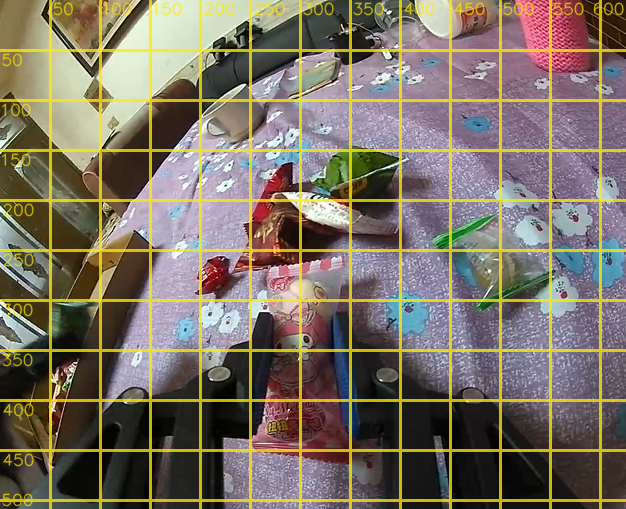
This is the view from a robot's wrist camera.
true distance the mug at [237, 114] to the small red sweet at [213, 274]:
27 cm
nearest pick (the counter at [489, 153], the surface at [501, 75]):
the counter at [489, 153]
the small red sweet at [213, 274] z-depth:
20 cm
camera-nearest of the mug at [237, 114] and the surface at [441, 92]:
the surface at [441, 92]
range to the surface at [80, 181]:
241 cm
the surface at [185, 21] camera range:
121 cm
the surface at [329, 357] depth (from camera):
11 cm
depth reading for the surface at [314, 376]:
11 cm
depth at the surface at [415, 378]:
11 cm
